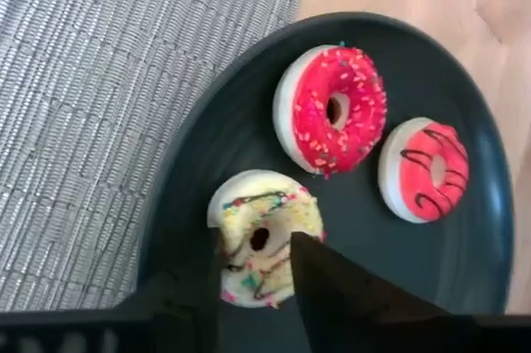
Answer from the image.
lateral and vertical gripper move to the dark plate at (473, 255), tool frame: right 13cm / down 5cm
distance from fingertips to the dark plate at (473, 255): 16cm
